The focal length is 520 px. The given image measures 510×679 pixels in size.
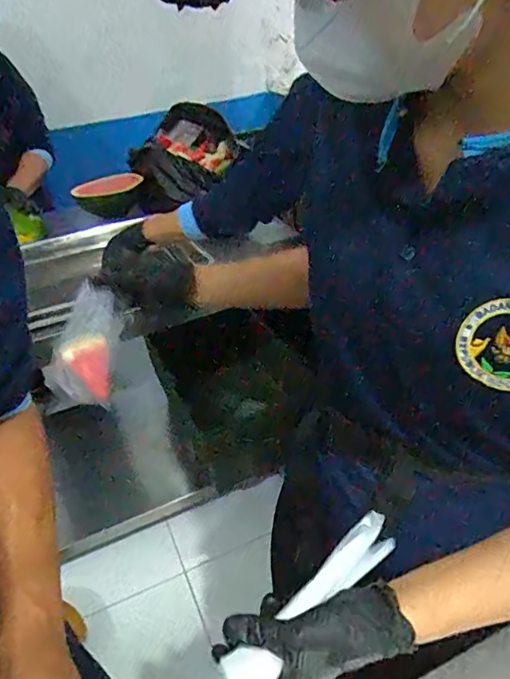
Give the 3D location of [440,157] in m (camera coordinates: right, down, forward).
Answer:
(0.143, -0.141, 0.398)

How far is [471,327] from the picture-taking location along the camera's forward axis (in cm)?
35.7

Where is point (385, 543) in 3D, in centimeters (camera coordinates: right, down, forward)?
(12.6, 19.6, 49.5)

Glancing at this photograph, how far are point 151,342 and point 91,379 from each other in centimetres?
95.2

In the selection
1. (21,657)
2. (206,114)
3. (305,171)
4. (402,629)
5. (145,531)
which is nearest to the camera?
(21,657)

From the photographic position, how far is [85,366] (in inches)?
27.99

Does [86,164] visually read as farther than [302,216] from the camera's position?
Yes

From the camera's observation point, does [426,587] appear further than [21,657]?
Yes

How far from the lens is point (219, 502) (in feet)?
5.381

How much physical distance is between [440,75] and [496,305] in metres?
0.148

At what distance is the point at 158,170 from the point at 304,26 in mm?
1164

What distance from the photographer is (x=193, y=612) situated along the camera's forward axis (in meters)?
1.449

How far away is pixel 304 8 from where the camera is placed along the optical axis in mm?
348

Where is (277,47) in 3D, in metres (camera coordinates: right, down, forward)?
(0.089, -1.142, 2.014)

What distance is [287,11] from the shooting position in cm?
182.7

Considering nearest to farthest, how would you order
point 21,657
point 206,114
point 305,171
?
point 21,657 → point 305,171 → point 206,114

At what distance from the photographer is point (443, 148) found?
1.260ft

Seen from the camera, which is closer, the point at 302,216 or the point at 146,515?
the point at 302,216

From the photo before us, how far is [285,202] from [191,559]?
1.084 m

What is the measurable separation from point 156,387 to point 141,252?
51.7cm

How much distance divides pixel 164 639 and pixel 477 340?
1390 millimetres

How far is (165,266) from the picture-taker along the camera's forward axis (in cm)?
136.5

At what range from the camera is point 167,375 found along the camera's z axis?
1689mm
